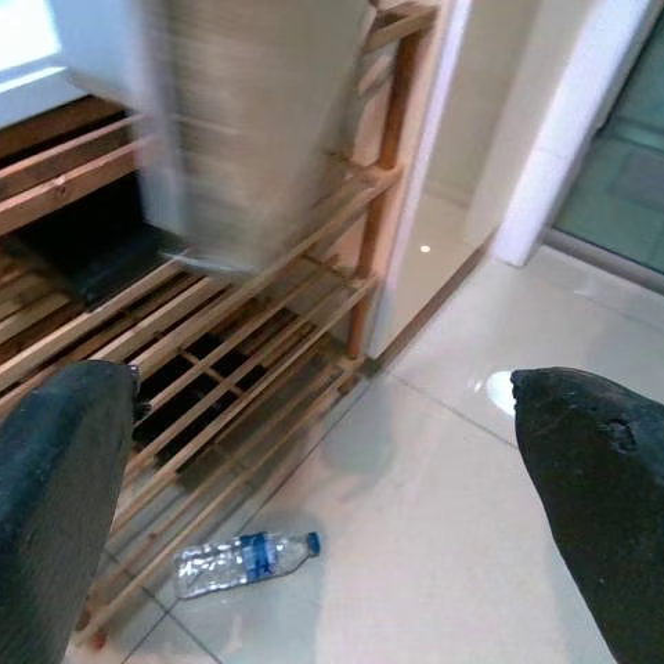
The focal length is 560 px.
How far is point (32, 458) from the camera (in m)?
0.06
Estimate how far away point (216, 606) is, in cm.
77.2
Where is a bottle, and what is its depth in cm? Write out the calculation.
Location: (244, 559)
Edge pixels: (171, 577), (320, 540)
Size in the image = √((320 − 171)² + (577 − 540)²) = 154 px
Real size ≈ 21.4 cm
Distance from the camera = focal length × real size / size in the image = 560 × 21.4 / 154 = 77.8 cm
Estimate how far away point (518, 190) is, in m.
1.16
